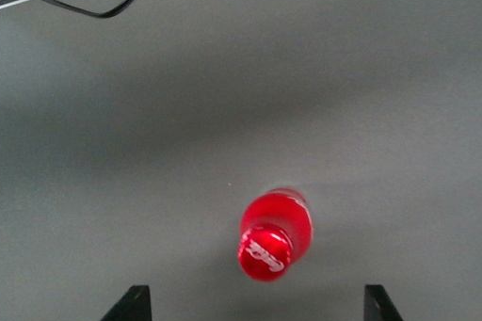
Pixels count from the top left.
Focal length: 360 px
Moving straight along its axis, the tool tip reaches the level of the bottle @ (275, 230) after 3.1cm.
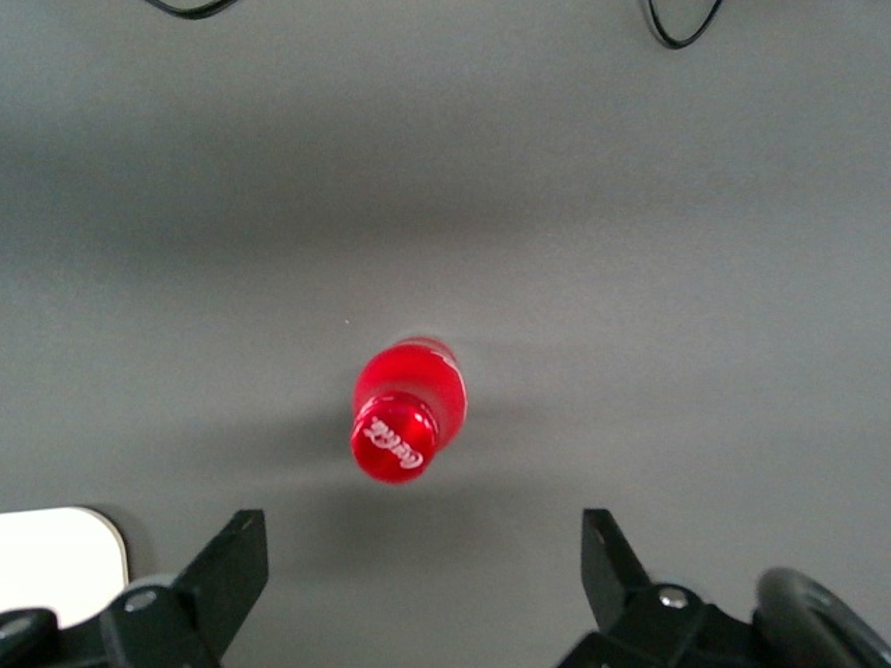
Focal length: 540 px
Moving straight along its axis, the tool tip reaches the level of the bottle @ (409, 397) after 2.2cm.
